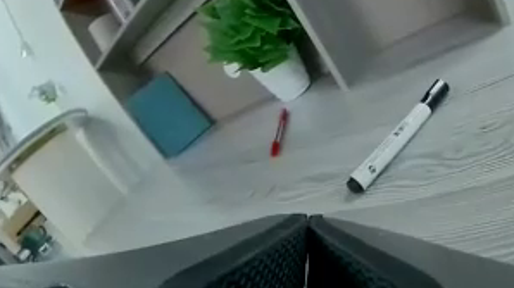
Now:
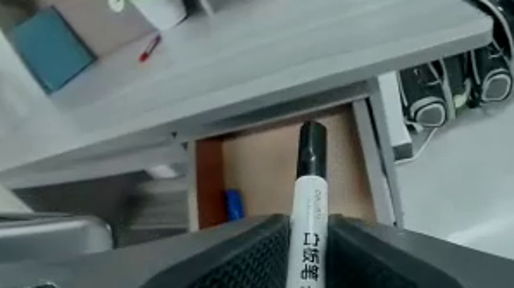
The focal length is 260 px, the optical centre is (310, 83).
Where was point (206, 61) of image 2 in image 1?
[383, 197]
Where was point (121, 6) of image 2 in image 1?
[237, 74]
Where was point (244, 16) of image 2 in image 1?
[403, 104]
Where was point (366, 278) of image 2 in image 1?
on the gripper
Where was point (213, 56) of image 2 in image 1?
[390, 187]
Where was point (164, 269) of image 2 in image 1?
on the gripper
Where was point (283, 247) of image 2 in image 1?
on the gripper
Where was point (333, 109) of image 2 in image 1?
out of view
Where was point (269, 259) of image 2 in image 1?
on the gripper
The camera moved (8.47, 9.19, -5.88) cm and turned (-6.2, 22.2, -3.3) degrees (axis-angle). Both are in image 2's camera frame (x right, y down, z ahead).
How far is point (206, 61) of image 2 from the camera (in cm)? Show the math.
In image 1: (383, 197)
Lens distortion: too large to triangulate
Estimated depth ≈ 26.3 cm
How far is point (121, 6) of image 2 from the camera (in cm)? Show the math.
In image 1: (237, 74)
Lens distortion: too large to triangulate
Estimated depth ≈ 57.9 cm
